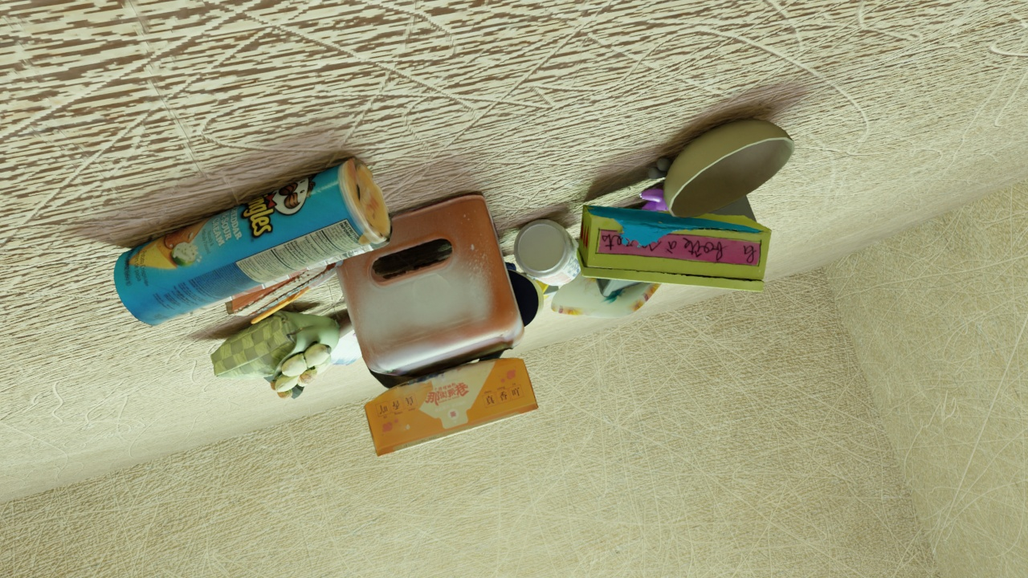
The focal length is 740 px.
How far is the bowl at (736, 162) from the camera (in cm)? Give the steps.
Opposite edges: (664, 197), (789, 135)
Real size parallel to the image plane ≈ 15.8 cm
Size in the image = √((789 − 664)² + (197 − 135)²) = 140 px
Depth = focal length × real size / size in the image = 740 × 15.8 / 140 = 83.5 cm
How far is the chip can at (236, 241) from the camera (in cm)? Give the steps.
Opposite edges: (121, 301), (383, 195)
Real size parallel to the image plane ≈ 23.9 cm
Size in the image = √((383 − 121)² + (301 − 195)²) = 283 px
Depth = focal length × real size / size in the image = 740 × 23.9 / 283 = 62.5 cm
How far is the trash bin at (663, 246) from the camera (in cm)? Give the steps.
Opposite edges: (578, 249), (769, 244)
Real size parallel to the image plane ≈ 29.4 cm
Size in the image = √((769 − 578)² + (249 − 244)²) = 191 px
Depth = focal length × real size / size in the image = 740 × 29.4 / 191 = 113.9 cm
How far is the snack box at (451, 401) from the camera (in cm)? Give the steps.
Opposite edges: (368, 425), (529, 377)
Real size parallel to the image plane ≈ 20.9 cm
Size in the image = √((529 − 368)² + (425 − 377)²) = 168 px
Depth = focal length × real size / size in the image = 740 × 20.9 / 168 = 92.1 cm
